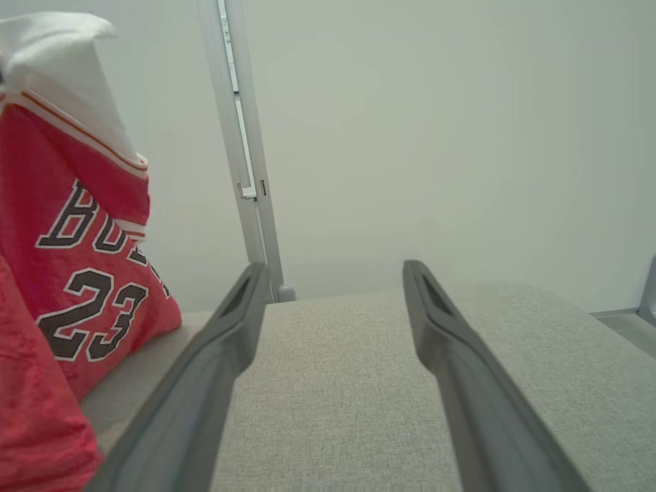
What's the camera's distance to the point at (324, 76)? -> approximately 586 millimeters
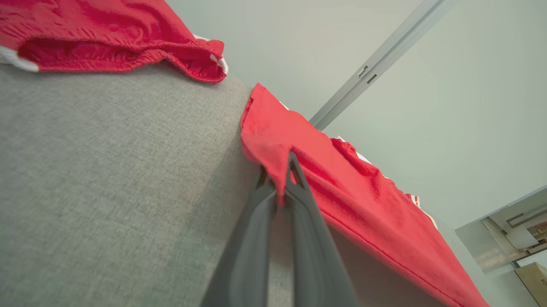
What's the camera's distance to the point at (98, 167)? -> approximately 124 millimeters
